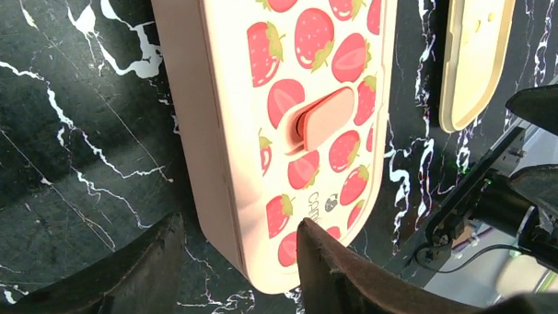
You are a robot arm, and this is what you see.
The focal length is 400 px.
**Question:** Can you confirm the jaws are lined up with the strawberry lunch-box lid near 293,13 to within 40mm? Return a boolean.
**Answer:** false

**Question:** Ignoring left-right and up-down, how far ahead of the fingers along the gripper's axis is the strawberry lunch-box lid near 293,13?
**Answer:** Around 49mm forward.

